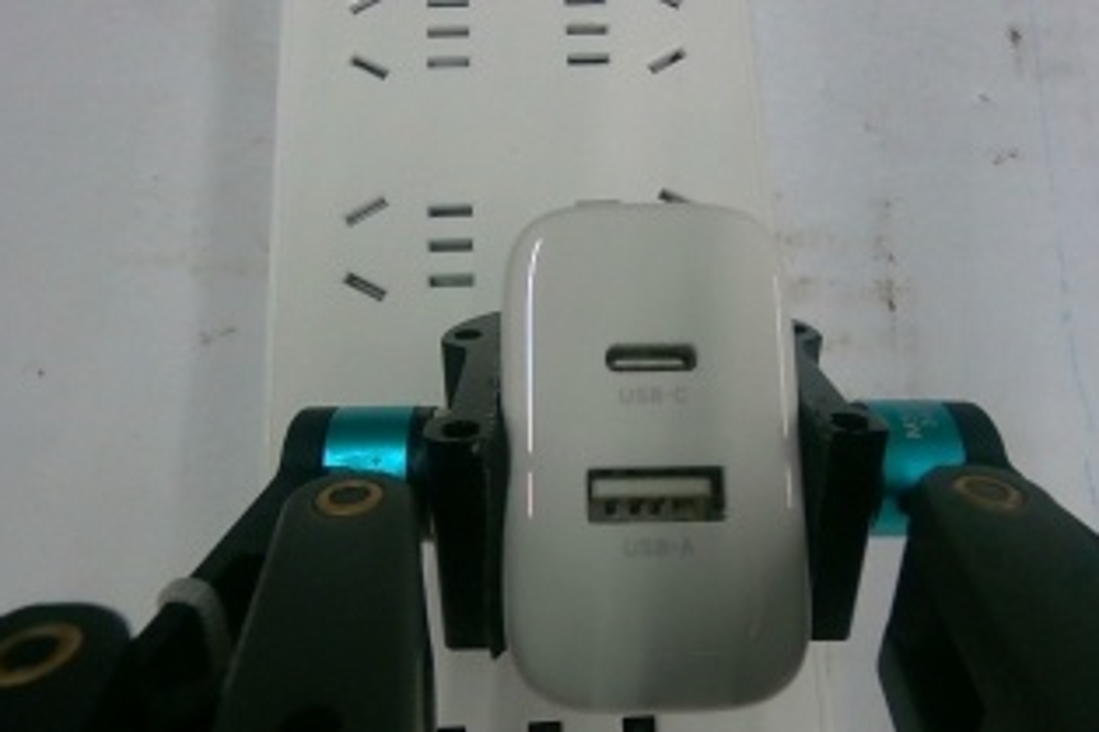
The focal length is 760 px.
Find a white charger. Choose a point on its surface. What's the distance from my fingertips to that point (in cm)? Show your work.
Where the fingertips would meet: pixel (622, 463), depth ~ 11.2 cm
White charger: pixel (652, 544), depth ~ 8.6 cm
Forward = object depth - fingertip depth = 8.6 - 11.2 = -2.6 cm
Right of the fingertips ~ 0.1 cm
Down from the fingertips ~ 0.8 cm
Distance = sqrt(forward**2 + right**2 + down**2) = sqrt((-2.6)**2 + 0.1**2 + 0.8**2) = 2.7 cm
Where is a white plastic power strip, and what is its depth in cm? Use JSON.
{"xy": [477, 113], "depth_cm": 13.4}
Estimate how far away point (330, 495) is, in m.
0.077
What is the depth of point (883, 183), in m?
0.167
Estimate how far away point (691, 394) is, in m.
0.089
